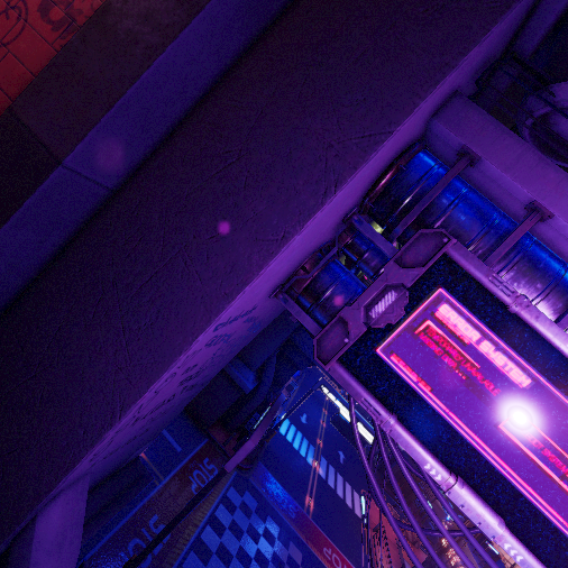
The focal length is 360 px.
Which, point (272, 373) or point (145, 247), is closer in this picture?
point (145, 247)

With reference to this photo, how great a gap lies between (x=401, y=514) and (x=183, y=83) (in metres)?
46.0

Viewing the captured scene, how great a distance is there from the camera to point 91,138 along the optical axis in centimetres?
482

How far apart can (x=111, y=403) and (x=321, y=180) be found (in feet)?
15.5

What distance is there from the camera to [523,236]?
6378 mm

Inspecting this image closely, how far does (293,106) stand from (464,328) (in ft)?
14.7

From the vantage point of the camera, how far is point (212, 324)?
218 inches

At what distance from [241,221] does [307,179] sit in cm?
120

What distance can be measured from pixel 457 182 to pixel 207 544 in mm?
17898

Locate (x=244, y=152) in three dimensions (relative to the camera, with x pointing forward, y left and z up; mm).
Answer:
(5618, 627, 2101)

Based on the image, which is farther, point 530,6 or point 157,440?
point 157,440

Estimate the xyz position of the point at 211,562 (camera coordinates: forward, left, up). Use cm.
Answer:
(1588, 307, -1184)

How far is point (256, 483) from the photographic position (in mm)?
23132

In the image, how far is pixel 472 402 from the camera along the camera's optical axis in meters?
5.87

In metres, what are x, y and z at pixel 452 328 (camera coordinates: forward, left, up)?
(5.88, -2.77, -0.71)

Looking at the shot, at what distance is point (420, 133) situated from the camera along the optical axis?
21.8 ft

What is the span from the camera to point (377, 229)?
607 inches

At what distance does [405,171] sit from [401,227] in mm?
1059

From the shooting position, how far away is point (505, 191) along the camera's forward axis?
651 cm

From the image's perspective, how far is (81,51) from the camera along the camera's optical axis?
4836 millimetres

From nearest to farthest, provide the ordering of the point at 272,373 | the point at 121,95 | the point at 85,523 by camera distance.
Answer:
the point at 121,95, the point at 85,523, the point at 272,373

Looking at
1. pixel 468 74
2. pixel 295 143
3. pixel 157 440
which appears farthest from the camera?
pixel 157 440

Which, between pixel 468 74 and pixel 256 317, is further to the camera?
pixel 256 317
